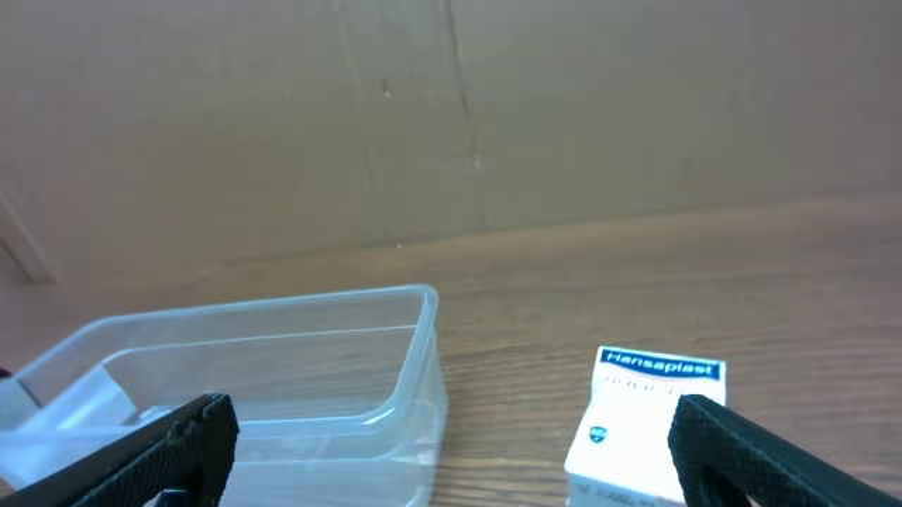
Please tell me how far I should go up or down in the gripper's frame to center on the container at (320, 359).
6.6 in down
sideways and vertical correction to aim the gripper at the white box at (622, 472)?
3.6 in right / 5.2 in down
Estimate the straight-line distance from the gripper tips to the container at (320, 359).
About 12.0 in
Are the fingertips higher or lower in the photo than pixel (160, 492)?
Higher
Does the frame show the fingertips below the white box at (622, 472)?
No
